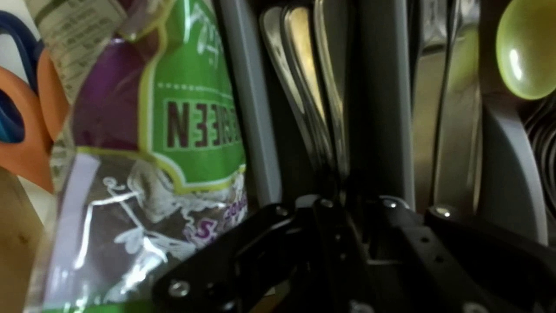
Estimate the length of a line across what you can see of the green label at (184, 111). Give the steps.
Physical size ≈ 5.1 cm
Opposite edges: (167, 18), (199, 191)
Size in pixels = sqrt((199 - 167)^2 + (191 - 18)^2) = 176 px
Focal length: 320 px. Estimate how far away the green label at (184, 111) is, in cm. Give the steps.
Depth = focal length * physical size / size in pixels = 320 * 5.1 / 176 = 9.3 cm
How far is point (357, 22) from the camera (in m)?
0.160
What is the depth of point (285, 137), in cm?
17.6
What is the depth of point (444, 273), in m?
0.081
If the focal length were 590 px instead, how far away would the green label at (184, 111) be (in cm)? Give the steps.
Depth = focal length * physical size / size in pixels = 590 * 5.1 / 176 = 17.1 cm
